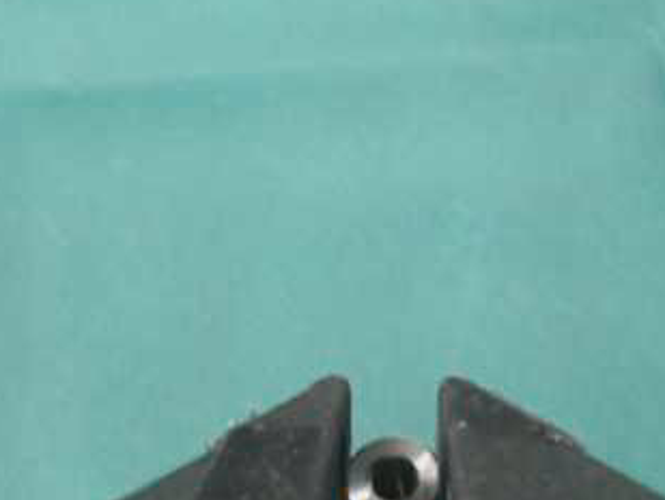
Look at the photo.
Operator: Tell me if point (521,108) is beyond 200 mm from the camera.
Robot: yes
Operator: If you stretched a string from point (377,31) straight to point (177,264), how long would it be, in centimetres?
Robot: 8.3 cm
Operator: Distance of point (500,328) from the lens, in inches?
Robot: 11.8 in
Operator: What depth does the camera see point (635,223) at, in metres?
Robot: 0.314 m
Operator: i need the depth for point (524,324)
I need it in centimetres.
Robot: 30.0 cm
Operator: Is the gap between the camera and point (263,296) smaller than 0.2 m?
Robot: no
